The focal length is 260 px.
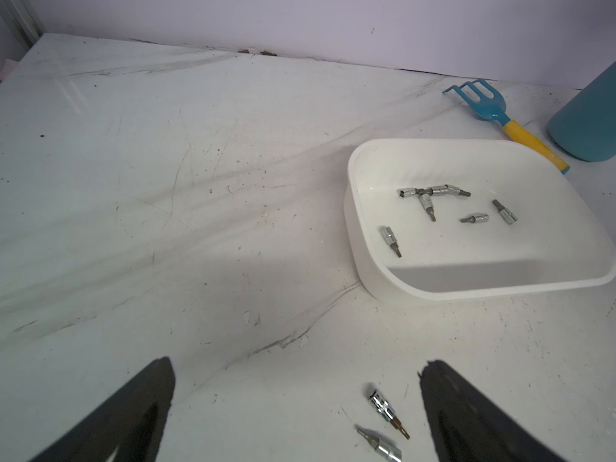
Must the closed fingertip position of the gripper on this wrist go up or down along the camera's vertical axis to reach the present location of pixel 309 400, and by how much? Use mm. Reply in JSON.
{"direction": "down", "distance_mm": 80}

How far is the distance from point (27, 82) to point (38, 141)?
0.385 ft

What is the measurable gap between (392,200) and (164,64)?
39.8 cm

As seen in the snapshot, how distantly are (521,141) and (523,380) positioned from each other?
321 mm

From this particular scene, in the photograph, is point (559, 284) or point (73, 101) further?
point (73, 101)

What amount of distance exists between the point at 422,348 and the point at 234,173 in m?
0.268

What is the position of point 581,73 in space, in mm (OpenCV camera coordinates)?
(522, -282, 505)

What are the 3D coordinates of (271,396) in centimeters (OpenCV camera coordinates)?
(-3.0, 12.5, 21.1)

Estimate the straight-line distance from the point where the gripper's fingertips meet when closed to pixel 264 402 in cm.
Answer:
14.2

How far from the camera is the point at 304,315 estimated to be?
0.804 feet

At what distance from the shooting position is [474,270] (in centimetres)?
29.1

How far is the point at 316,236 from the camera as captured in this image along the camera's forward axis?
0.287 metres

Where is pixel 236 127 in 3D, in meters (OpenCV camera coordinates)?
(-0.099, -0.134, 0.354)

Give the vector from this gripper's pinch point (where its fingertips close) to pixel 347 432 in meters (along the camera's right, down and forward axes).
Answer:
(0.033, 0.099, 0.111)

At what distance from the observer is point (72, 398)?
0.192m

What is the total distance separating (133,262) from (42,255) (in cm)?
8.4

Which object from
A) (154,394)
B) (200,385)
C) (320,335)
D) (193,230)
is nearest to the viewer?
(154,394)

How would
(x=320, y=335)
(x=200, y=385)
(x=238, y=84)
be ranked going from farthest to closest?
(x=238, y=84) → (x=320, y=335) → (x=200, y=385)

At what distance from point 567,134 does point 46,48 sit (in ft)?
2.658

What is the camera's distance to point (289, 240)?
0.281 m

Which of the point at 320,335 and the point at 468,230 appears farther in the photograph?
the point at 468,230

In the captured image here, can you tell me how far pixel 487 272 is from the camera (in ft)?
0.962

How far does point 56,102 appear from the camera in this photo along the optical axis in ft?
1.091

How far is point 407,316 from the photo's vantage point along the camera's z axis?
25.9 cm

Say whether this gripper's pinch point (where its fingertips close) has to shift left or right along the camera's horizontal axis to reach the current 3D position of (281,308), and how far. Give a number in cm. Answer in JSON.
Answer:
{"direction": "left", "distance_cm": 2.3}

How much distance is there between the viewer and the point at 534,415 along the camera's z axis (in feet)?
0.763

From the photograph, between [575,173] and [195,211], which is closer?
[195,211]
